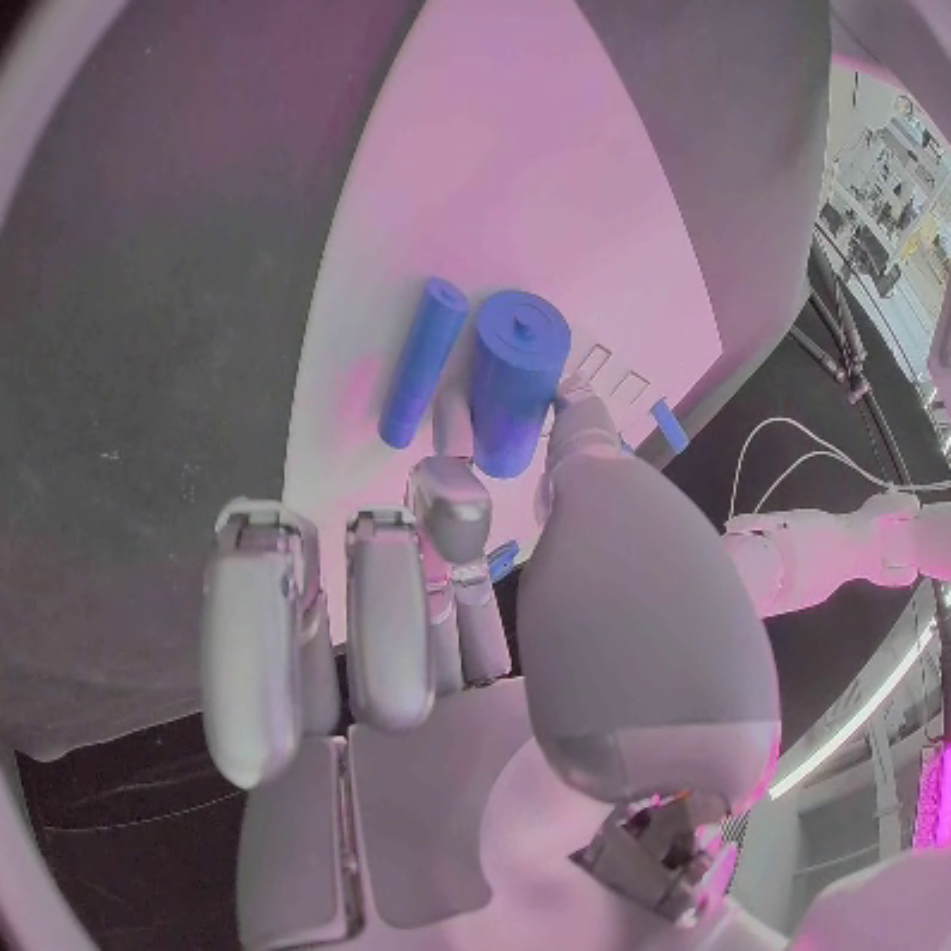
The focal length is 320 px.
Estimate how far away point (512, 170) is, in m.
0.079
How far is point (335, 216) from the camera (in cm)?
6.4
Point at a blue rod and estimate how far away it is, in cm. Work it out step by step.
Location: (424, 357)
Edges: (394, 445), (451, 285)
Apparent size = sqrt((451 - 394)**2 + (445 - 285)**2) = 170 px
Actual size ~ 5.0 cm
Depth = focal length * actual size / apparent size = 320 * 5.0 / 170 = 9.4 cm
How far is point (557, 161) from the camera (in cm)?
8.2
